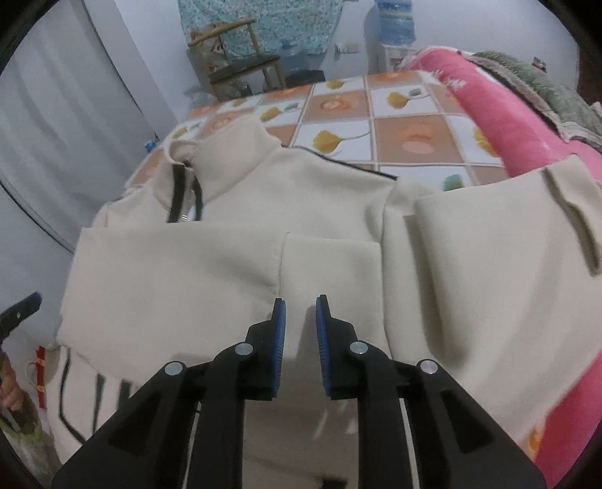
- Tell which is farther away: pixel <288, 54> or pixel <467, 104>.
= pixel <288, 54>
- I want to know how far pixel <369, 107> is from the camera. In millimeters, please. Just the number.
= 274
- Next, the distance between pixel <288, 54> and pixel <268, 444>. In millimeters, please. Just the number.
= 1922
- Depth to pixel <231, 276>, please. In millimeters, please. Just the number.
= 163
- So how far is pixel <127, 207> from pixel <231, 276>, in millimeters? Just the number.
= 236
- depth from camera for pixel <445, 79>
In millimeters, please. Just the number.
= 271
